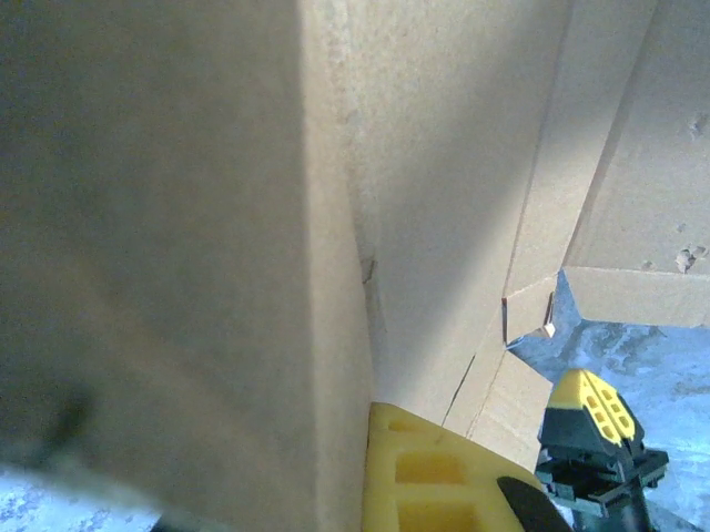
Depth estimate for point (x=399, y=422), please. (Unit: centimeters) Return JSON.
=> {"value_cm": 8.3}
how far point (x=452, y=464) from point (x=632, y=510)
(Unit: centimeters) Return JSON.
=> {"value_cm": 35.9}
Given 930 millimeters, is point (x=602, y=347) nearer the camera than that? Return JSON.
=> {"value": true}
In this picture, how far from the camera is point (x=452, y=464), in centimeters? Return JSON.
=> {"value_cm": 7.0}
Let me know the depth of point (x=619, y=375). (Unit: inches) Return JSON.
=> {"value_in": 19.3}
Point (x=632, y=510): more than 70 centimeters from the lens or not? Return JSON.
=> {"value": false}
